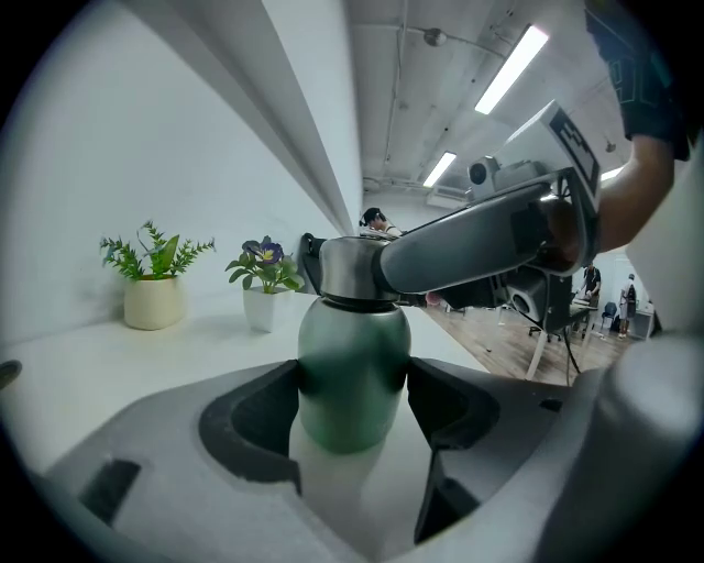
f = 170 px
the point at (293,220) further from lens than the point at (408,195)
(A) No
(B) Yes
A
the point at (310,335) further from lens than the point at (204,232)
(A) Yes
(B) No
B
the point at (204,287) further from lens than the point at (327,140)
(A) Yes
(B) No
B
